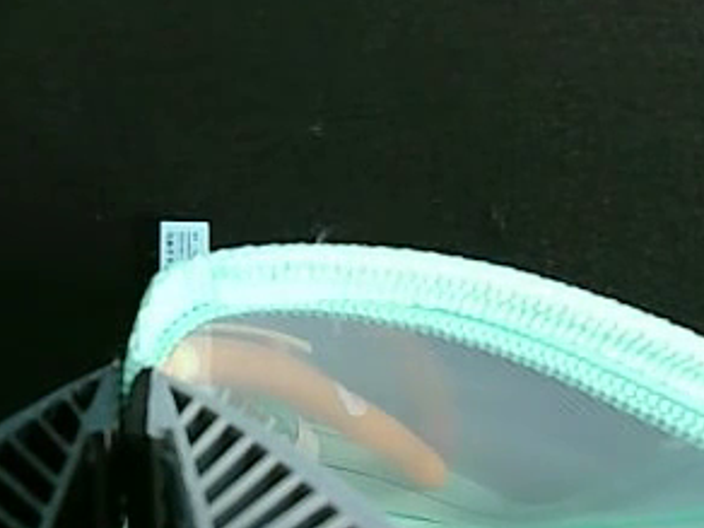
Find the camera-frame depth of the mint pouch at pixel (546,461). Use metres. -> 0.183 metres
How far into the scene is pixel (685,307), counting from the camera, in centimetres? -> 33.1 centimetres
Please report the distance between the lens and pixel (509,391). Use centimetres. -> 17.8 centimetres
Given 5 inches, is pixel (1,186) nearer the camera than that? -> No
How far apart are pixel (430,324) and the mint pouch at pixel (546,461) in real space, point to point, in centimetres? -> 3.2 centimetres
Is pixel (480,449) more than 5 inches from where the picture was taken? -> Yes
